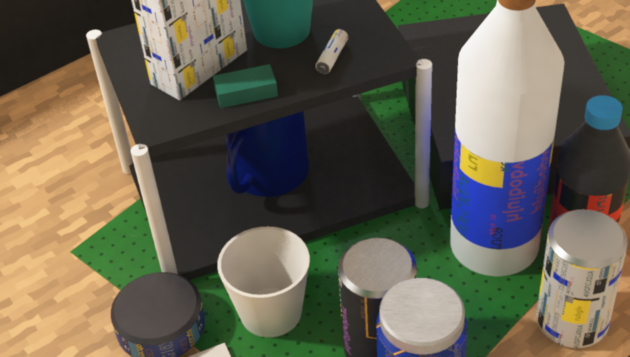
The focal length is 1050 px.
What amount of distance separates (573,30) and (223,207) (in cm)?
43.5

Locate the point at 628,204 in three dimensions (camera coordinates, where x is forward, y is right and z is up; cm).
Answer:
(107.6, 32.1, -2.7)

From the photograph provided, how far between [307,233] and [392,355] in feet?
0.868

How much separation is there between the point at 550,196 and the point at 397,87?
23.7 centimetres

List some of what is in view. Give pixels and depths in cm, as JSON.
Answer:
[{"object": "can", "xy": [157, 315], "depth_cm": 96.7}]

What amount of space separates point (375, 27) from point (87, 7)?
50.4 cm

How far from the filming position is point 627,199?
1.079m

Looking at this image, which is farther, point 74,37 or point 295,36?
point 74,37

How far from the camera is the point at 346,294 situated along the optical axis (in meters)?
0.880

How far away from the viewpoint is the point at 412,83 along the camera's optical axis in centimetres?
114.7

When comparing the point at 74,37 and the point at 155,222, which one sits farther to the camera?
the point at 74,37

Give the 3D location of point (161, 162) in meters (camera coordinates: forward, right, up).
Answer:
(1.143, -0.167, 0.017)

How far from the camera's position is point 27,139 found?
1.203 meters

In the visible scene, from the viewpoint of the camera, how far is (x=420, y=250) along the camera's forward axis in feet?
3.441

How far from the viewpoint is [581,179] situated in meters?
0.923

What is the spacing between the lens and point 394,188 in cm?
109.4

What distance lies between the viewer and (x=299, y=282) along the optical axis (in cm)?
93.4

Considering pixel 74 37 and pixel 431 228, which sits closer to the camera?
pixel 431 228
